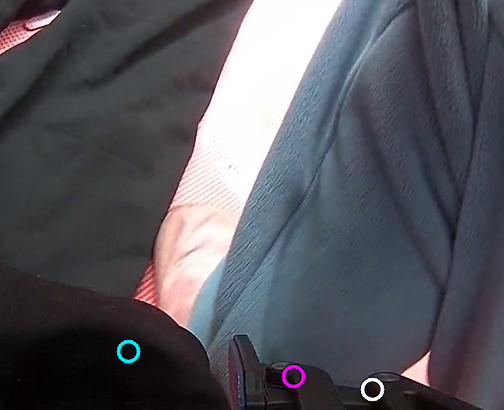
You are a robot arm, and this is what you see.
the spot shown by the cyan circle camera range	83 millimetres
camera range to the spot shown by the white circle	90 millimetres
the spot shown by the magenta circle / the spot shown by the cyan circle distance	38 millimetres
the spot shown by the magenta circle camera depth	98 millimetres
